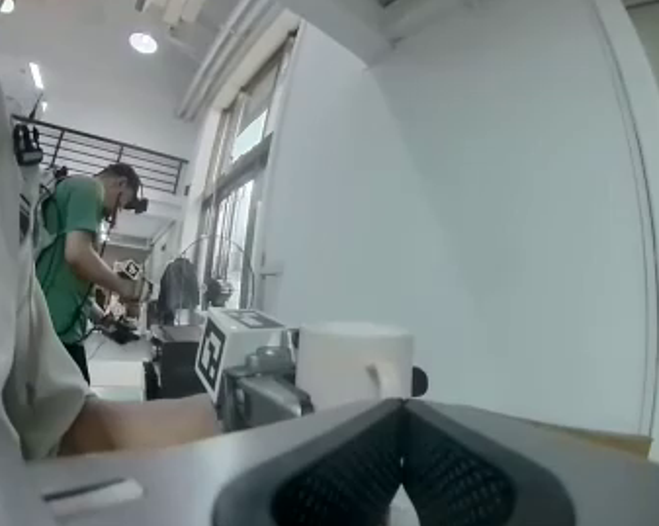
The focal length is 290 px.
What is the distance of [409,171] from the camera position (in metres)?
1.203

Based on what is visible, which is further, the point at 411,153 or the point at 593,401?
the point at 411,153

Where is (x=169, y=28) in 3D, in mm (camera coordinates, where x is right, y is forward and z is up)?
(-3034, 4272, 3976)

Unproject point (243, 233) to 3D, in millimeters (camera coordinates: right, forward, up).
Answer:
(-1046, 3638, 349)

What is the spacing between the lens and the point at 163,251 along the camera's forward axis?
618.2 cm

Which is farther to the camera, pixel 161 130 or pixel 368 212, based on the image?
pixel 161 130

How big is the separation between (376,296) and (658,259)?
1031 mm

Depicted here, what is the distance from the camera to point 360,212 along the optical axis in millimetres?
1424

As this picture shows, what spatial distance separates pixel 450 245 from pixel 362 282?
480 mm

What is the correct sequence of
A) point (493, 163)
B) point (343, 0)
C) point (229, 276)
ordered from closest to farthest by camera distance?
point (493, 163) < point (343, 0) < point (229, 276)

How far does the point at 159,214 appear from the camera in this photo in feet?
19.347

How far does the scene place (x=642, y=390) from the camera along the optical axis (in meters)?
0.450

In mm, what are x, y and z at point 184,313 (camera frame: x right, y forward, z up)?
(-2249, 4541, -774)

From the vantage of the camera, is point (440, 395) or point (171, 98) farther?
point (171, 98)

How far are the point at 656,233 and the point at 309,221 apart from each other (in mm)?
1633

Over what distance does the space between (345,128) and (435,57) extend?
64.5 centimetres

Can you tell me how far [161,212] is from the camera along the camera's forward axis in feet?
19.365

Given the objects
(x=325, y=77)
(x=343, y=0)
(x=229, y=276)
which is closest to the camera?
(x=343, y=0)

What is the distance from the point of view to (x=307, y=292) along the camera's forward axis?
171.3cm

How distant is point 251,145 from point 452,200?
12.599ft

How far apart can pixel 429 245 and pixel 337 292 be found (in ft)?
1.909

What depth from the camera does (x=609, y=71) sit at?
22.13 inches

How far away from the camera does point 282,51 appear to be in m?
4.060
